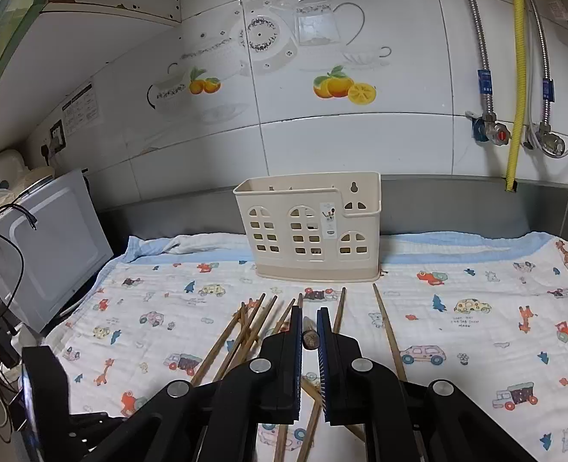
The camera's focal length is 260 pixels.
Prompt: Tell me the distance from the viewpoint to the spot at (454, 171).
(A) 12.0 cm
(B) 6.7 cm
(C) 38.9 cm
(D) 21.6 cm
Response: (C) 38.9 cm

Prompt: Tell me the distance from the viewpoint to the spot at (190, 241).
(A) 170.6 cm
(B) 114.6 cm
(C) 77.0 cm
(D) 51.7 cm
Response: (D) 51.7 cm

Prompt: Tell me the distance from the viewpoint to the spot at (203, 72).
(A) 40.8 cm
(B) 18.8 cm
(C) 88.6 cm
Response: (A) 40.8 cm

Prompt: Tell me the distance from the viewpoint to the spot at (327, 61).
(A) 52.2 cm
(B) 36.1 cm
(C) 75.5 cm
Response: (B) 36.1 cm

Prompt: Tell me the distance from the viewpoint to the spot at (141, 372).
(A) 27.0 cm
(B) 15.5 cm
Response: (A) 27.0 cm

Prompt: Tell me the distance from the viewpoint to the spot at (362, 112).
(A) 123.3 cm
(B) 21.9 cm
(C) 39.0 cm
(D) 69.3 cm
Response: (C) 39.0 cm

